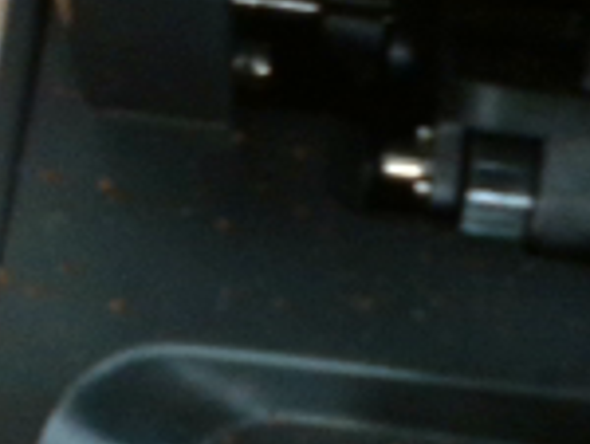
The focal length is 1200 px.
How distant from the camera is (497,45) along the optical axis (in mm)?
89

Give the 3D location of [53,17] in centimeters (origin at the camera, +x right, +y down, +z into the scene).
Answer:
(-1.8, -1.6, 9.3)

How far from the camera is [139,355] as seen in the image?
0.275 feet

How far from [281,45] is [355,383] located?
0.030 meters

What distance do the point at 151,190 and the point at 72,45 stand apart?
1.2 cm

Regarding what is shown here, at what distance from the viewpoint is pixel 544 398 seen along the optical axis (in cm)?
8.5

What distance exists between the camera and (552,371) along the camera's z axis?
0.279 ft

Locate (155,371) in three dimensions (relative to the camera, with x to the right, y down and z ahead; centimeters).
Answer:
(-1.0, 1.1, 8.5)

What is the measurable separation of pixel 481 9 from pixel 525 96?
1.2 centimetres

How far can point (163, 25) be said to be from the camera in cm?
8.0

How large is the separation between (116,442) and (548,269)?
1.33 inches

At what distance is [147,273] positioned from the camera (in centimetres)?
8.6

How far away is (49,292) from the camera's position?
0.279 feet

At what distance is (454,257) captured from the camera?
0.088m

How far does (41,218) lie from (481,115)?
32 millimetres

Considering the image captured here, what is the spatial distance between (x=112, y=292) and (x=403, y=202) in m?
0.023

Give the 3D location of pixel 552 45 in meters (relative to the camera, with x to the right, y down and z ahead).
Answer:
(0.019, -0.013, 0.088)

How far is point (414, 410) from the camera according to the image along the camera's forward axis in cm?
8.9
